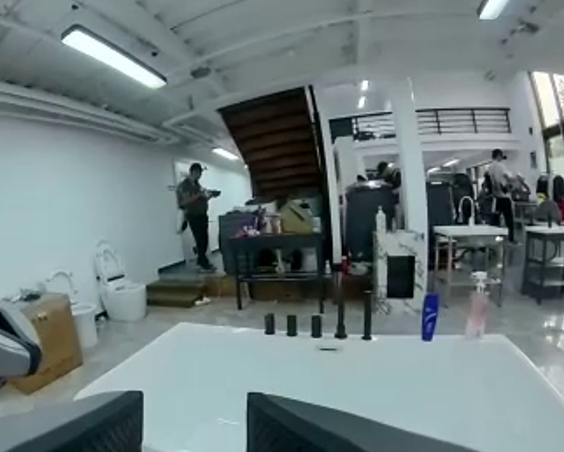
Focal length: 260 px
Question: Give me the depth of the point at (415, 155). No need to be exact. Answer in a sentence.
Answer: Relative to the camera, the point at (415, 155) sits at a depth of 3.0 metres.

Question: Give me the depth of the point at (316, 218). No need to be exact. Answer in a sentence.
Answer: Relative to the camera, the point at (316, 218) sits at a depth of 3.9 metres.

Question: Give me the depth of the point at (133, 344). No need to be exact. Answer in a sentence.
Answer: Relative to the camera, the point at (133, 344) sits at a depth of 2.1 metres.

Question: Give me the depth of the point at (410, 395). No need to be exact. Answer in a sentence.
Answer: Relative to the camera, the point at (410, 395) sits at a depth of 0.7 metres.

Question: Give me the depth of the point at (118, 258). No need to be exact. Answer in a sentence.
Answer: Relative to the camera, the point at (118, 258) sits at a depth of 3.0 metres.

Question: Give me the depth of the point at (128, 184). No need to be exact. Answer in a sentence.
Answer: Relative to the camera, the point at (128, 184) sits at a depth of 3.5 metres.

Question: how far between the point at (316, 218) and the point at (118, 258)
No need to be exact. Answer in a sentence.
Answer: A straight line from the point at (316, 218) to the point at (118, 258) would be 2.8 metres long.

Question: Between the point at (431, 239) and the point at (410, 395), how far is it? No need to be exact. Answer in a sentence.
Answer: The distance of the point at (410, 395) from the point at (431, 239) is about 2.9 metres.

